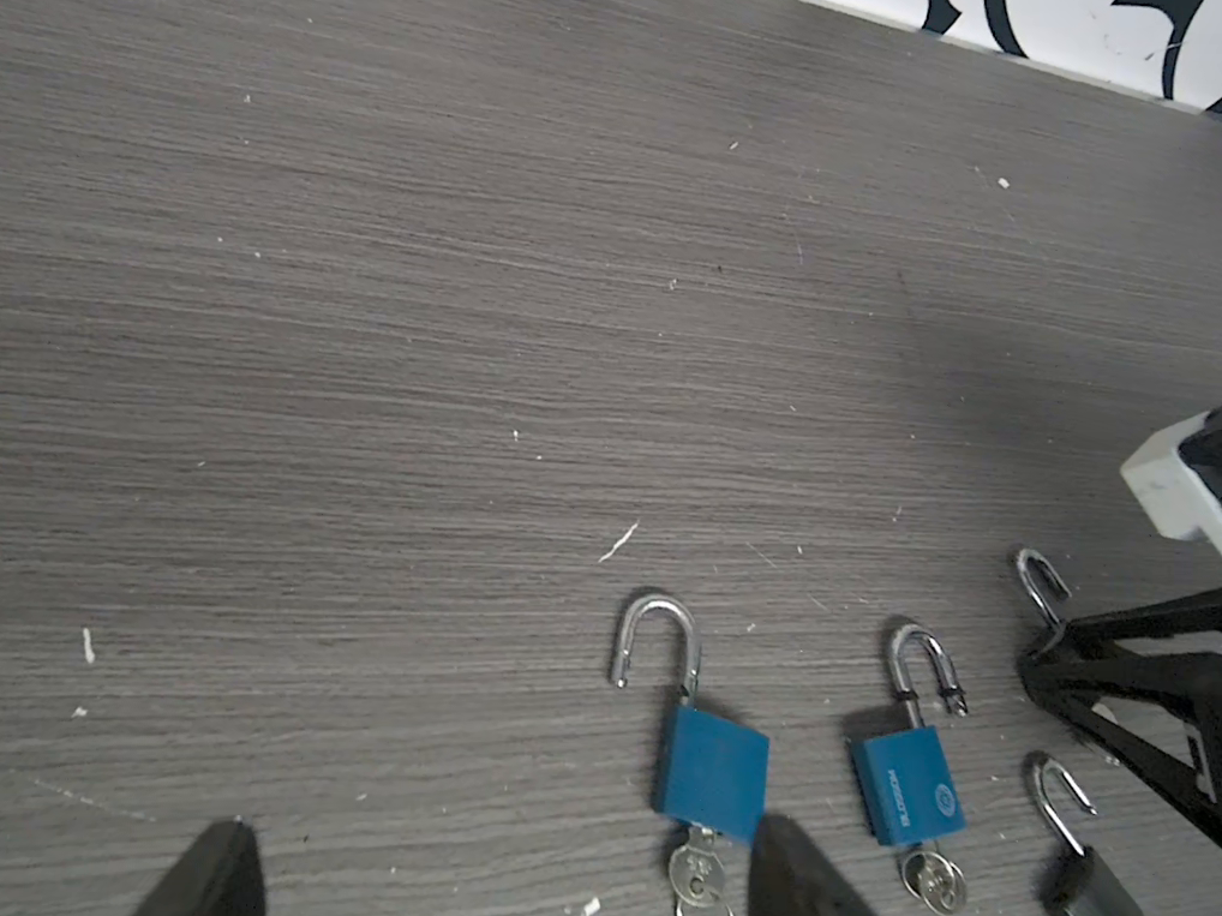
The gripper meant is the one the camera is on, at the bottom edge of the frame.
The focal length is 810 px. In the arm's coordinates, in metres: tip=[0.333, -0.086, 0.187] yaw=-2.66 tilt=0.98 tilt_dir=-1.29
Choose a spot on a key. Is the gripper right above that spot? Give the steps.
Key: pixel (695, 874)
Spot straight below the gripper: (314, 871)
Gap right in the picture ≈ 0.125 m
Gap up in the picture ≈ -0.002 m
Picture right, in the arm's axes = (cos(yaw), sin(yaw)) = (cos(-2.66), sin(-2.66)) = (-0.886, -0.463)
Picture up, in the arm's axes = (-sin(yaw), cos(yaw)) = (0.463, -0.886)
Move = gap right · picture right + gap up · picture up = 0.125 · (-0.886, -0.463) + (-0.002) · (0.463, -0.886) = (-0.112, -0.056) m
Goal = tip + move = (0.333, -0.086) + (-0.112, -0.056) = (0.221, -0.142) m
Length of the move = √((-0.112)² + (-0.056)²) = 0.125 m
Lined up (within 0.02 m)? 0.125 ≥ 0.02, so no
